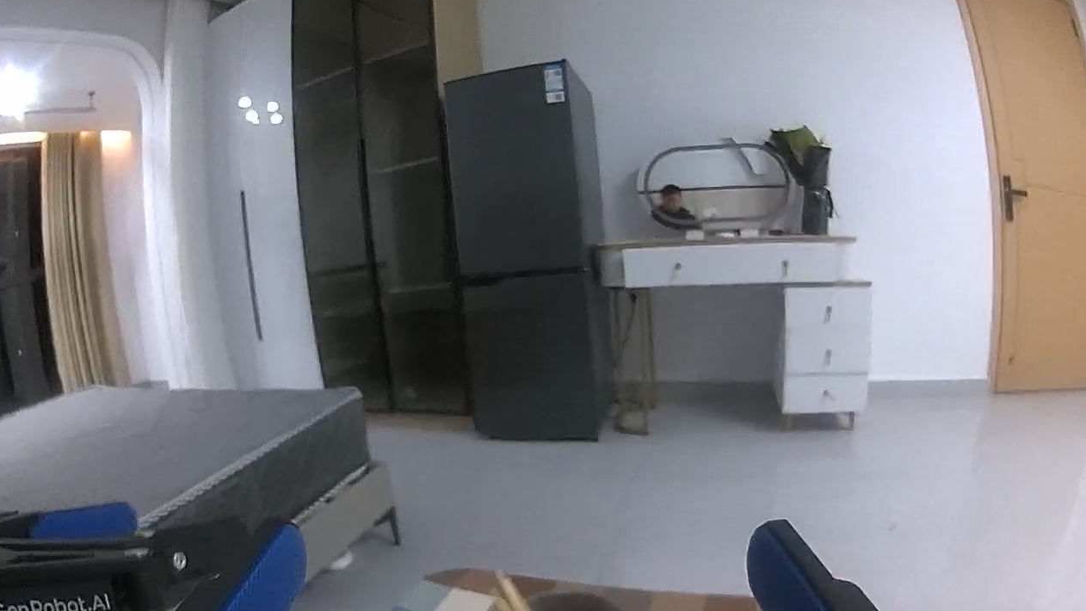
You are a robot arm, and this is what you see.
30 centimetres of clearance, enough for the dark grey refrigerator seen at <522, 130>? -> No
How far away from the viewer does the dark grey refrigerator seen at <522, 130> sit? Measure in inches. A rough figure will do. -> 68 inches
